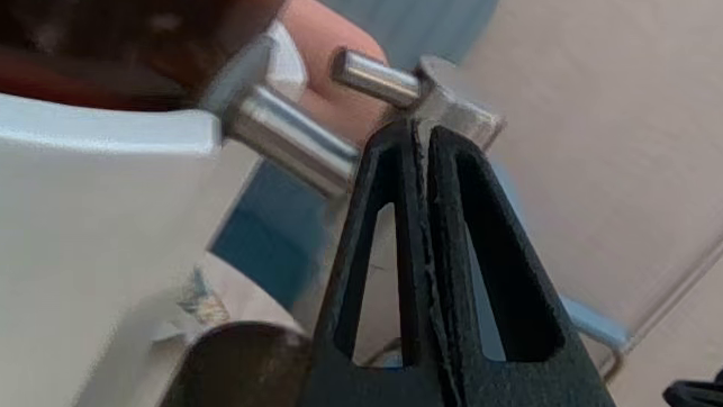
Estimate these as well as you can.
[request] Which one is closer to the lens, the spot at pixel (x=551, y=371) or the spot at pixel (x=708, y=88), in this image?
[reply] the spot at pixel (x=551, y=371)
[request] What's the straight distance from the spot at pixel (x=520, y=73) over to the spot at pixel (x=106, y=83) (cm)?
[reply] approx. 81.5 centimeters
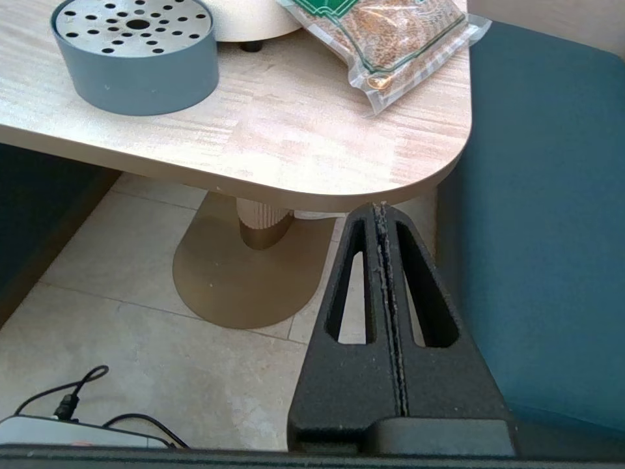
[request] Which one is closer to the lens, the tiled floor located at (x=135, y=326) or the spot at pixel (x=88, y=80), in this image?
[reply] the spot at pixel (x=88, y=80)
[request] What's the straight distance from the tiled floor located at (x=135, y=326) over to the spot at pixel (x=135, y=131) (cm)?
[reply] approx. 74.2 centimeters
